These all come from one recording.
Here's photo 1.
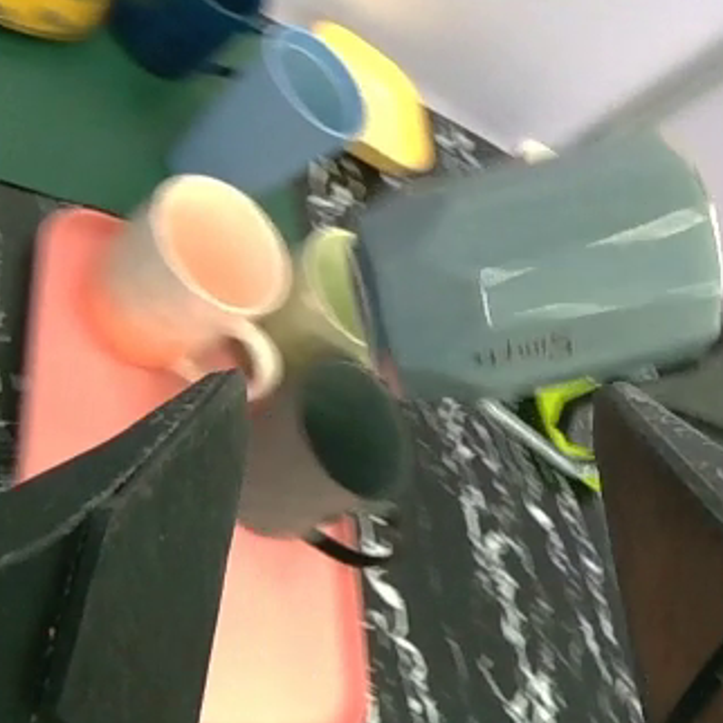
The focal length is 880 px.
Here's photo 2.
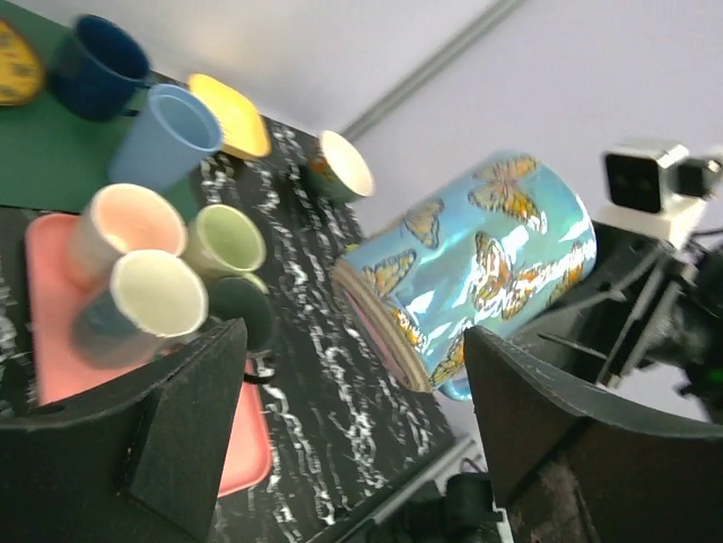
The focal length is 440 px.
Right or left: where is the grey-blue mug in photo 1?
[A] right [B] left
A

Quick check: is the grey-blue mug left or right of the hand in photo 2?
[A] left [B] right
A

